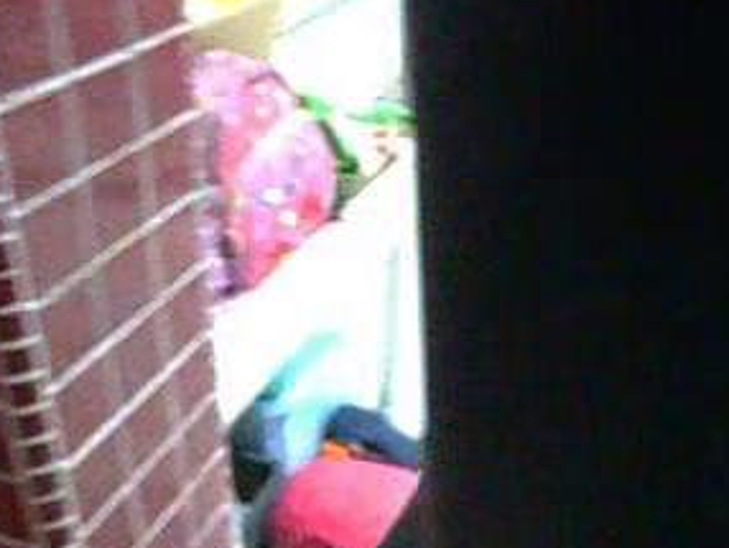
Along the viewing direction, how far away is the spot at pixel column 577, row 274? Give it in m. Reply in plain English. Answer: The spot at pixel column 577, row 274 lies at roughly 0.061 m from the camera.
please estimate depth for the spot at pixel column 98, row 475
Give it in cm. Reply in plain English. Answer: Looking through the camera, the spot at pixel column 98, row 475 is about 59.9 cm away.
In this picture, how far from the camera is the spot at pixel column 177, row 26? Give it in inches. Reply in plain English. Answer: The spot at pixel column 177, row 26 sits 22.6 in from the camera.
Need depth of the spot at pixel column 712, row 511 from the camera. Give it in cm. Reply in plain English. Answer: From where the picture was taken, the spot at pixel column 712, row 511 is about 6.3 cm away.
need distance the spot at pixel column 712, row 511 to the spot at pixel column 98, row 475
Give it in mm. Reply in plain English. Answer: The Euclidean distance from the spot at pixel column 712, row 511 to the spot at pixel column 98, row 475 measures 569 mm.
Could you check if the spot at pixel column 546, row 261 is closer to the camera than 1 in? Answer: no
